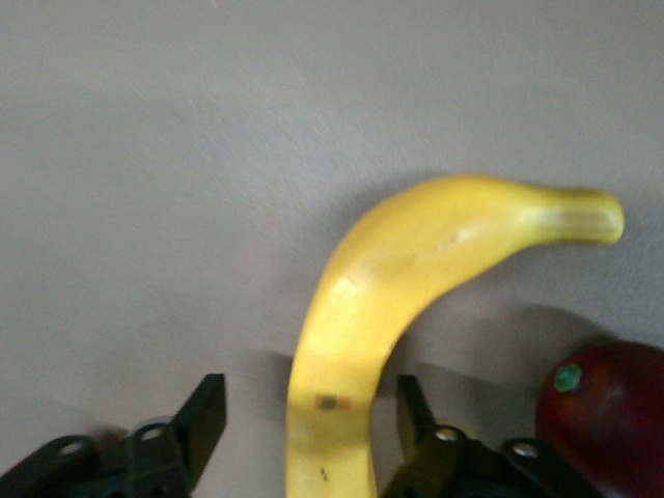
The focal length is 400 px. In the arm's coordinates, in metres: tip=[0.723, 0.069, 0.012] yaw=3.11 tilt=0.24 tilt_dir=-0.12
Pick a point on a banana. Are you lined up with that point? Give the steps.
Banana: pixel (443, 230)
Where the gripper would land: (310, 405)
Gap right in the picture ~ 0.052 m
Gap up in the picture ~ 0.071 m
Picture right, in the arm's axes = (cos(yaw), sin(yaw)) = (cos(3.11), sin(3.11)) = (-1.000, 0.032)
Picture up, in the arm's axes = (-sin(yaw), cos(yaw)) = (-0.032, -1.000)
Move = gap right * picture right + gap up * picture up = 0.052 * (-1.000, 0.032) + 0.071 * (-0.032, -1.000) = (-0.054, -0.069) m
Target = tip + move = (0.723, 0.069) + (-0.054, -0.069) = (0.669, 0.000) m
Distance to move = sqrt((-0.054)**2 + (-0.069)**2) = 0.088 m
Lined up (within 0.02 m)? 0.088 >= 0.02, so no
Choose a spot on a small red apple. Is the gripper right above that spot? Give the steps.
Small red apple: pixel (600, 405)
Where the gripper would land: (310, 405)
Gap right in the picture ~ 0.095 m
Gap up in the picture ~ 0.021 m
Picture right, in the arm's axes = (cos(yaw), sin(yaw)) = (cos(3.11), sin(3.11)) = (-1.000, 0.032)
Picture up, in the arm's axes = (-sin(yaw), cos(yaw)) = (-0.032, -1.000)
Move = gap right * picture right + gap up * picture up = 0.095 * (-1.000, 0.032) + 0.021 * (-0.032, -1.000) = (-0.096, -0.018) m
Target = tip + move = (0.723, 0.069) + (-0.096, -0.018) = (0.627, 0.051) m
Distance to move = sqrt((-0.096)**2 + (-0.018)**2) = 0.098 m
Lined up (within 0.02 m)? 0.098 >= 0.02, so no
